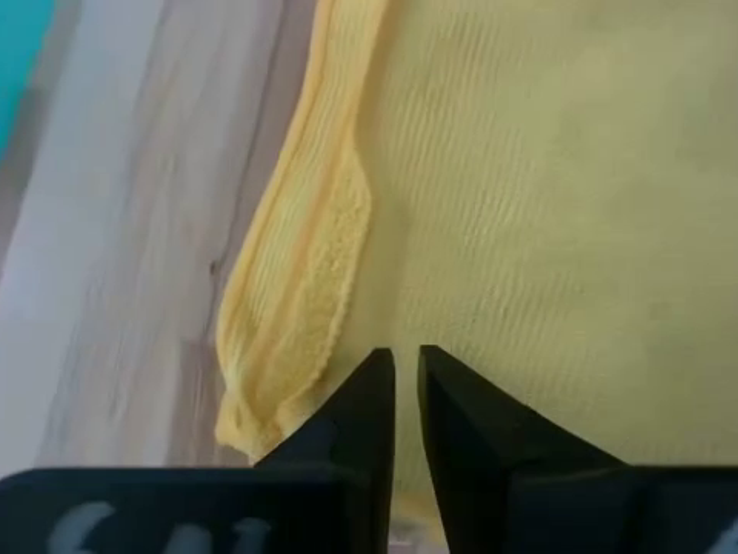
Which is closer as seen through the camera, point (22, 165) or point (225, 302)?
point (225, 302)

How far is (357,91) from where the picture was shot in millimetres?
129

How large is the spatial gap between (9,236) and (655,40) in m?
0.221

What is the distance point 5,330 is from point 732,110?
0.758ft

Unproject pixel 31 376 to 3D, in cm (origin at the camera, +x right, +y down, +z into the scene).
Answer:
(-12.0, 3.5, 17.1)

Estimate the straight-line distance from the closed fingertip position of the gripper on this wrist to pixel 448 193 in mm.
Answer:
42

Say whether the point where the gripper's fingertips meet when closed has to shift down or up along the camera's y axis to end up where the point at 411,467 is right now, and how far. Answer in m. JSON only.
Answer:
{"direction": "down", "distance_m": 0.023}

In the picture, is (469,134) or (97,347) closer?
(469,134)

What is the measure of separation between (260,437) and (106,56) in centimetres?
16.1

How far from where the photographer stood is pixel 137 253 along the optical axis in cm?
16.7

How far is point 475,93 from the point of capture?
0.119 meters

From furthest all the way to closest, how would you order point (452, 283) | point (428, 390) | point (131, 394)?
point (131, 394)
point (452, 283)
point (428, 390)

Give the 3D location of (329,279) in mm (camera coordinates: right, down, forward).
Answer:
(-10, 1, 123)

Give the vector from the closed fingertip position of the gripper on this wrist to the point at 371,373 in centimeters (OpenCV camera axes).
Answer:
(-0.7, -0.3, -2.0)

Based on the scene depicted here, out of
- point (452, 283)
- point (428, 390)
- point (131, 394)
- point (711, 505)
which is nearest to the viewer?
point (711, 505)

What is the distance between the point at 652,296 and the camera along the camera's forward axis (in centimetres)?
10.3

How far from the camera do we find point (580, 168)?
0.111 metres

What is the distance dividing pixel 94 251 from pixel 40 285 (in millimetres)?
27

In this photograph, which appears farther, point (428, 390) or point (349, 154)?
point (349, 154)

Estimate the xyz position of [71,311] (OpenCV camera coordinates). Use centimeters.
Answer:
(-10.5, 1.2, 17.1)

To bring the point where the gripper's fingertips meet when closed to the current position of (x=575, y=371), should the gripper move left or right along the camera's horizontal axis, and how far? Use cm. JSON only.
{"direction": "right", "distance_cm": 3.5}

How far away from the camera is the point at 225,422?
136 mm

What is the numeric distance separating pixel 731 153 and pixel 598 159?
0.084 ft

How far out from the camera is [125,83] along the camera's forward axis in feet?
0.608

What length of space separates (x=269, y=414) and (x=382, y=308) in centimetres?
4.0

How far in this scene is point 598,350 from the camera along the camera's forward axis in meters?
0.103

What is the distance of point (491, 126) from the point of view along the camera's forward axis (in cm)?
11.7
